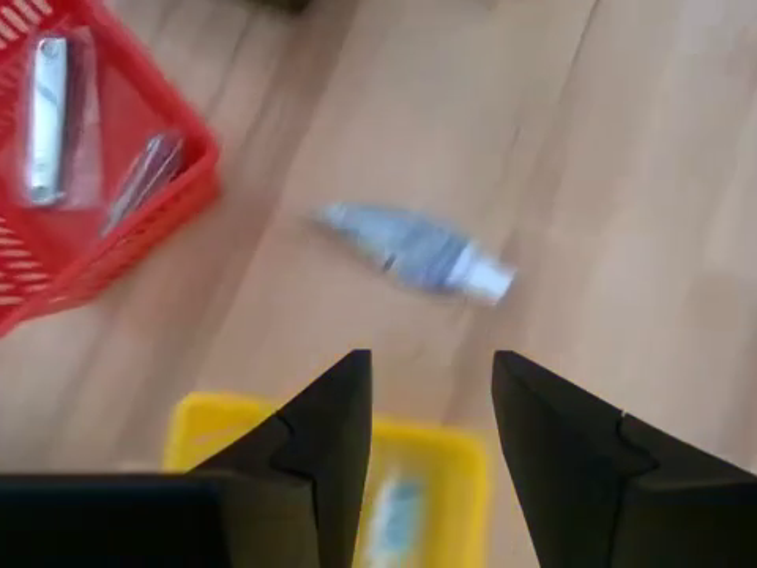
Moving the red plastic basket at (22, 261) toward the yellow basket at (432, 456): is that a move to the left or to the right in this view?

right

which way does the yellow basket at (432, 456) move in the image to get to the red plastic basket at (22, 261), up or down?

up

